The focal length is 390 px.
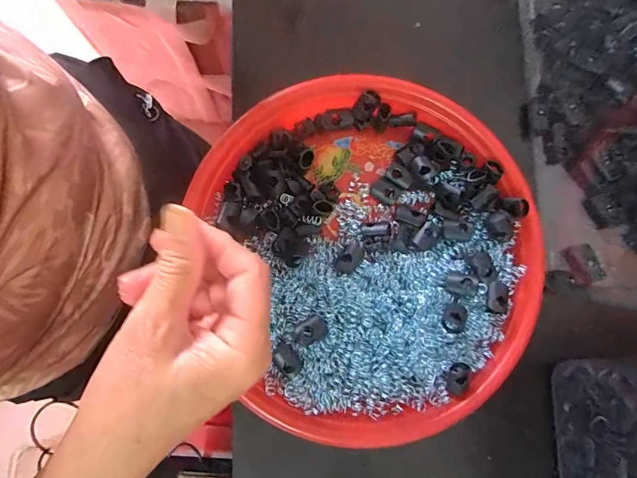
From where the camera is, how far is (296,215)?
0.864 ft

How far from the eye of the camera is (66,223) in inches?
11.22

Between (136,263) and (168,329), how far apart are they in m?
0.196

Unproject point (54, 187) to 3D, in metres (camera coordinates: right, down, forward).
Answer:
(-0.188, -0.037, 0.275)

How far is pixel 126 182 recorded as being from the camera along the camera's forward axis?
0.336 metres

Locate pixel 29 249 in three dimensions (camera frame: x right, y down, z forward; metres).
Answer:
(-0.196, 0.007, 0.262)

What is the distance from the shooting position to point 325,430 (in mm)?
242

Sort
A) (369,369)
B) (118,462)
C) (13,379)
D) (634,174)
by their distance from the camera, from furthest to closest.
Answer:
(13,379) → (634,174) → (369,369) → (118,462)

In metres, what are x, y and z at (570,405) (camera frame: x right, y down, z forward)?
(0.169, 0.112, 0.259)

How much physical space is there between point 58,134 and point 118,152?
0.198ft

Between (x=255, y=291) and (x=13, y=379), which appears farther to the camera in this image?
(x=13, y=379)

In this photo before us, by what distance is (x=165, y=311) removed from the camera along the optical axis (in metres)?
0.170

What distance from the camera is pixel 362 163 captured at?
0.286m

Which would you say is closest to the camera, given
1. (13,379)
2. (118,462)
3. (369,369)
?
(118,462)

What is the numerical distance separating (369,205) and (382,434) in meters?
0.151

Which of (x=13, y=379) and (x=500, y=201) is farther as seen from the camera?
(x=13, y=379)

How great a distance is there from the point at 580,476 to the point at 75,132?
43.2 cm

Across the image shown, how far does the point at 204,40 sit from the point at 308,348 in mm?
612

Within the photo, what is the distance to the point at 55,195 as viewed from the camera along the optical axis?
0.276 m

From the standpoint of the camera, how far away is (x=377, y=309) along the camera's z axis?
0.258 metres

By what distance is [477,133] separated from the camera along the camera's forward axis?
0.271 meters

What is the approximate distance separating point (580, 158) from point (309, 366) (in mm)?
254

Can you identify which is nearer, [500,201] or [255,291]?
[255,291]
